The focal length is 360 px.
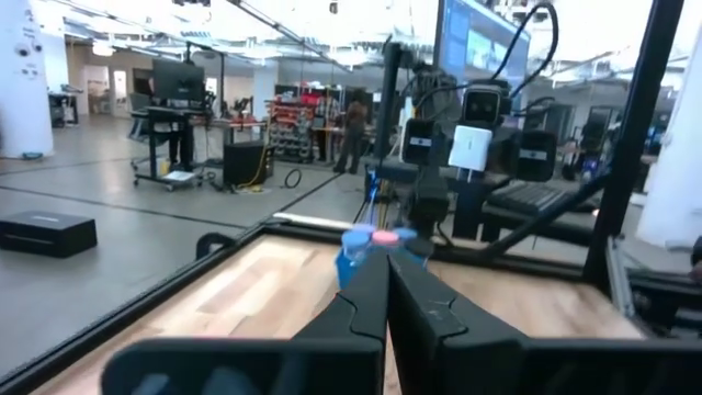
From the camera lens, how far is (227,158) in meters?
4.27

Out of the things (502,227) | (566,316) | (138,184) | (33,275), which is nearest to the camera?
(566,316)

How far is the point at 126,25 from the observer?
5.03 m

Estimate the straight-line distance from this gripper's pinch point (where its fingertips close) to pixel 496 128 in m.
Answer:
0.41

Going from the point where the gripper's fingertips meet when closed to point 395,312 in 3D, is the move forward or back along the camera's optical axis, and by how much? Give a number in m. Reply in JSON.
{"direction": "back", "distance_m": 0.023}

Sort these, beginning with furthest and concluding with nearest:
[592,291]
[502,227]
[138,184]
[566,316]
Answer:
[138,184]
[502,227]
[592,291]
[566,316]

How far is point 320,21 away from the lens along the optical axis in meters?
5.12

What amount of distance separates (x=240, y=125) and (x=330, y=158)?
1.46 m

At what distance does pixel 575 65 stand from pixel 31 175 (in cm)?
677.3

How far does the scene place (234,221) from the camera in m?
3.37

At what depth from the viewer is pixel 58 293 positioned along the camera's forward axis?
194.9 centimetres

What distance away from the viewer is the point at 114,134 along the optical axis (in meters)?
5.60

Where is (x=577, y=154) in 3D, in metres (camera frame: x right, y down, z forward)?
(2.809, -0.586, 4.430)

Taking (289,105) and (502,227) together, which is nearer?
(502,227)

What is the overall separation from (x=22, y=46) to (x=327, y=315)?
607.8 cm

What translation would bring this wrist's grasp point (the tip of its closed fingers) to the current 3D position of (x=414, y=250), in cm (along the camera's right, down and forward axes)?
(8.2, 5.8, 44.0)

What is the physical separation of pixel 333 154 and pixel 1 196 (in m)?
3.82

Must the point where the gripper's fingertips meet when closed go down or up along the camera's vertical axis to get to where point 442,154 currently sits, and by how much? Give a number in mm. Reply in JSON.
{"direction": "up", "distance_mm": 79}

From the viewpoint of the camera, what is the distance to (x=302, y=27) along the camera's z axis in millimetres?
5153

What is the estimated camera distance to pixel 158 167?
4.39 m

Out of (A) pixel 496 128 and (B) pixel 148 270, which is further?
(B) pixel 148 270

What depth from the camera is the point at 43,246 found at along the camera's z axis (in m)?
2.35

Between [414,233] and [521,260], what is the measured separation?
1.008ft

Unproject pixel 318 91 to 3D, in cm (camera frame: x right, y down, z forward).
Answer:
(-52.6, -161.6, 526.1)

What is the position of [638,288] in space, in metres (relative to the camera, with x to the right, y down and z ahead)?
(0.563, 0.173, 0.695)

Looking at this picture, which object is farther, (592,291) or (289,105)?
(289,105)

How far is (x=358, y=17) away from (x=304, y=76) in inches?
44.90
